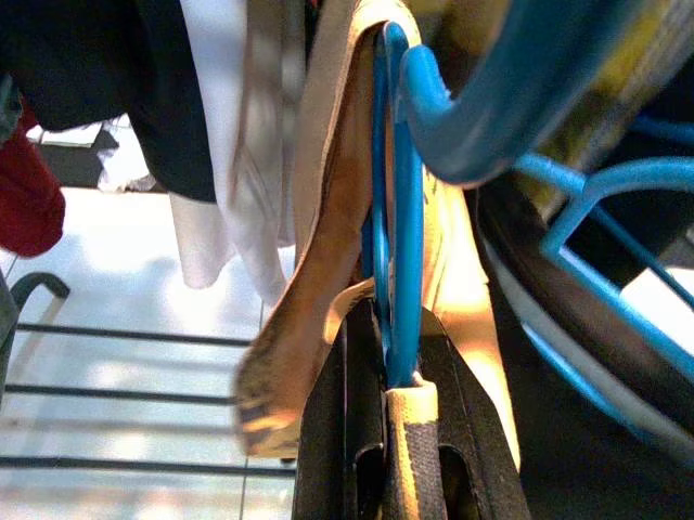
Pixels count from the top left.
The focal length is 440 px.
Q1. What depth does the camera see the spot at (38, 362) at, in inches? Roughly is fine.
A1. That's 34 inches.

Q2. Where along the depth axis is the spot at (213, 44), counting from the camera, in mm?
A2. 230 millimetres.

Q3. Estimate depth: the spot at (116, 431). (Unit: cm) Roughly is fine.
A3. Looks like 80 centimetres.

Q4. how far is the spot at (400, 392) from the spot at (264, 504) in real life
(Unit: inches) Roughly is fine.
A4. I'd say 33 inches.

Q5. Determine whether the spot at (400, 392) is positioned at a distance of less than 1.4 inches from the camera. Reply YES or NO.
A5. NO

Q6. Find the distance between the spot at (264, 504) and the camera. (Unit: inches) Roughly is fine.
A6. Its depth is about 31 inches.

